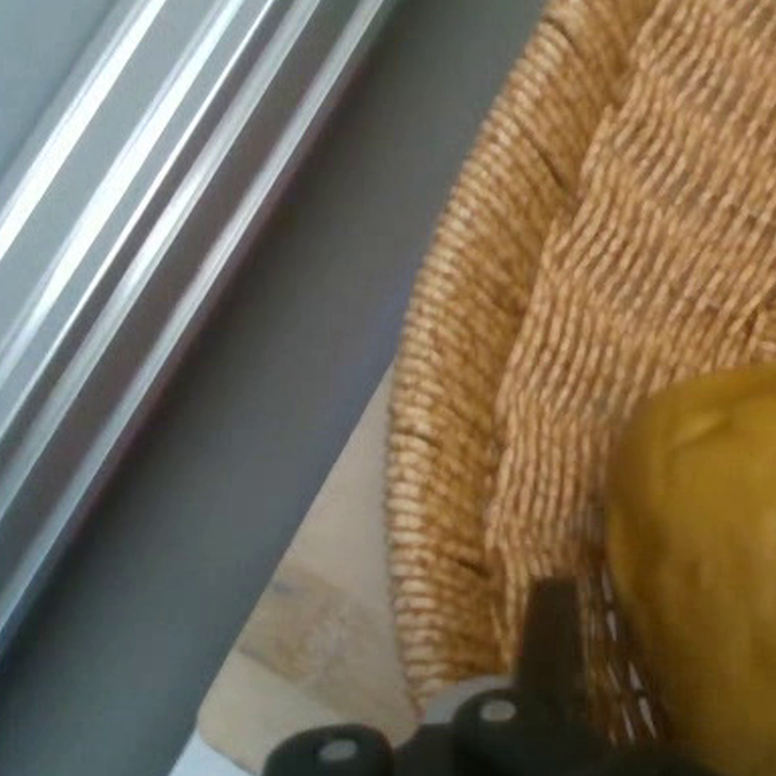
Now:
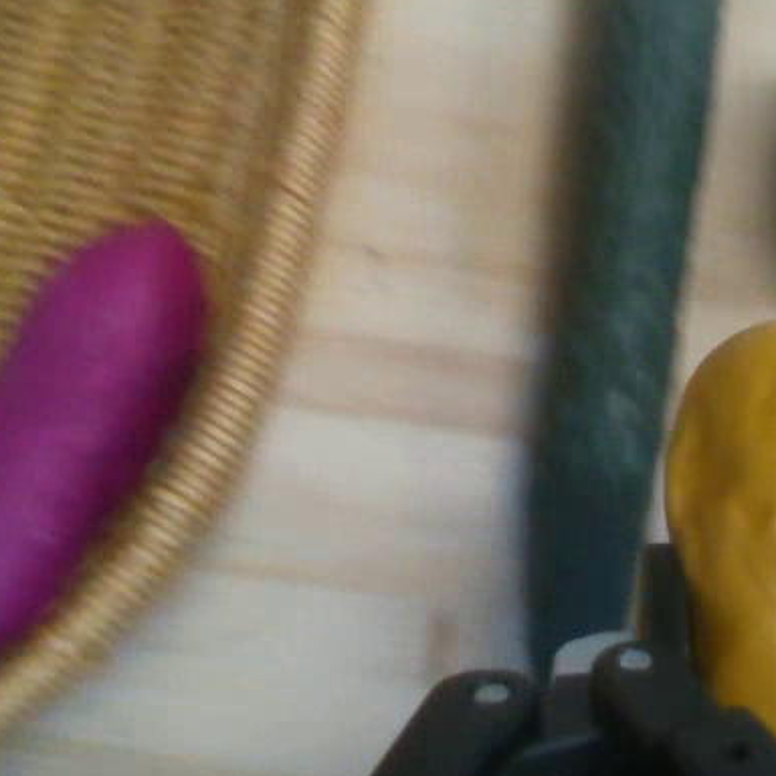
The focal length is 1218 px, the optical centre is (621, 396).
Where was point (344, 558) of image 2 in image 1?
out of view
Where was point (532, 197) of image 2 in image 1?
out of view
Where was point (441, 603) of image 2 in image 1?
out of view
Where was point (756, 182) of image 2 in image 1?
out of view
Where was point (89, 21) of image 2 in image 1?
out of view
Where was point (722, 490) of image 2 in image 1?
moved
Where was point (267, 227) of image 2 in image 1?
out of view
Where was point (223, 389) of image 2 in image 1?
out of view
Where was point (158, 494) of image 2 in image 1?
out of view
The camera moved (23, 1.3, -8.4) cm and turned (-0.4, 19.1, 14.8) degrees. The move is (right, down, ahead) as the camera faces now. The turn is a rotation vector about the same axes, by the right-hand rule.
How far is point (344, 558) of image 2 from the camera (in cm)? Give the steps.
Match in image 1: out of view, so can't triangulate
Depth ~ 33.2 cm
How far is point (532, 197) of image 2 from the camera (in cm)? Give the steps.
Match in image 1: out of view, so can't triangulate
Depth ~ 35.8 cm
